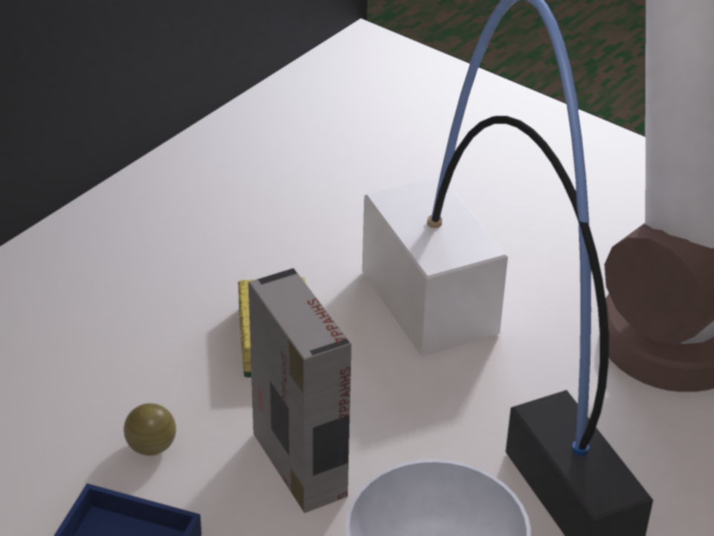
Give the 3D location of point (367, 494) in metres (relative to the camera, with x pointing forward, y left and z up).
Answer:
(1.153, -0.008, -0.173)

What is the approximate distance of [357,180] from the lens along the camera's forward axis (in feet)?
5.04

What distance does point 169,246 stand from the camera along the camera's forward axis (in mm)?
1448

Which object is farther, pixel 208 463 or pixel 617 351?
pixel 617 351

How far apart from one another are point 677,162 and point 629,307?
149 mm

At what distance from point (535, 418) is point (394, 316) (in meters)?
0.21

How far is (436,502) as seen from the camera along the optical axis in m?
1.18

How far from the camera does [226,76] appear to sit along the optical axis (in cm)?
162.1

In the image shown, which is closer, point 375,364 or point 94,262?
point 375,364

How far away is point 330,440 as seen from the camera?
1.15 m

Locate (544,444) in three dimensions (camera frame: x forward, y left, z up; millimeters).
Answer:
(1179, -147, -138)

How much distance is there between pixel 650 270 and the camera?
1.26 m

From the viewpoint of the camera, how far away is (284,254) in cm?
144.2

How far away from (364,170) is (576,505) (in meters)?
0.52

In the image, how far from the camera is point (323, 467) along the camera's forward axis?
1170 mm

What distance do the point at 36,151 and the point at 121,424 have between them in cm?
31.1

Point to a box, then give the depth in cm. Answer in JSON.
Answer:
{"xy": [300, 388], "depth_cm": 111.3}

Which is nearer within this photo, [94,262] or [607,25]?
[94,262]
